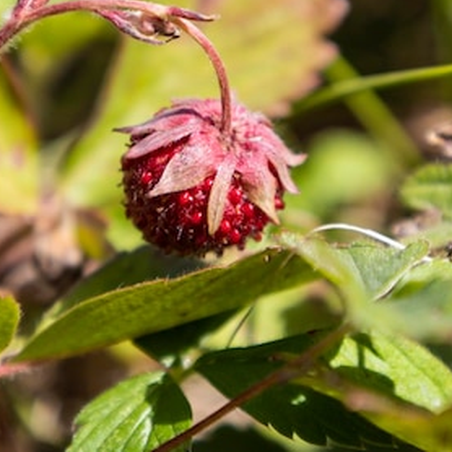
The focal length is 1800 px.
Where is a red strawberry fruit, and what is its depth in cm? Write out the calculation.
Pixel: (205, 178)
Endpoints: (124, 187), (301, 161)
Apparent span = √((301 - 124)² + (187 - 161)²) = 179 px
Real span ≈ 1.2 cm
Depth = focal length × real span / apparent span = 1800 × 1.2 / 179 = 12.1 cm
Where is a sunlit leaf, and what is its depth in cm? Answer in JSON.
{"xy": [251, 2], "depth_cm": 15.7}
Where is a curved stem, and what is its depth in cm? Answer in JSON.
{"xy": [218, 72], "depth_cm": 12.0}
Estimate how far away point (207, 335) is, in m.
0.126
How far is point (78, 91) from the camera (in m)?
0.203
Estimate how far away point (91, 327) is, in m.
0.119
